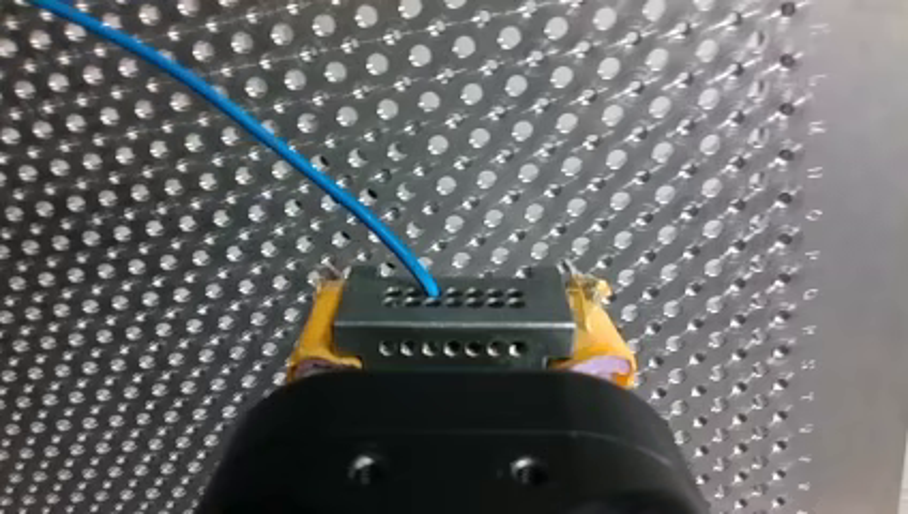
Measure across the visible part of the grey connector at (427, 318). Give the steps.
Actual span ~ 4.2 cm
Edge pixels: (335, 317), (572, 320)
Apparent span = sqrt((572 - 335)**2 + (320 - 317)**2) = 237 px
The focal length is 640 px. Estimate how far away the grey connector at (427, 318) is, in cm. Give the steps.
Distance from the camera = focal length * actual span / apparent span = 640 * 4.2 / 237 = 11.3 cm
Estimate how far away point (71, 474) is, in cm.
43.8
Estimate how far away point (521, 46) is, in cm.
28.3
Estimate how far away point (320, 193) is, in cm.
32.6
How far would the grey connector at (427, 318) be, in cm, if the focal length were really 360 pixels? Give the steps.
Distance from the camera = focal length * actual span / apparent span = 360 * 4.2 / 237 = 6.4 cm
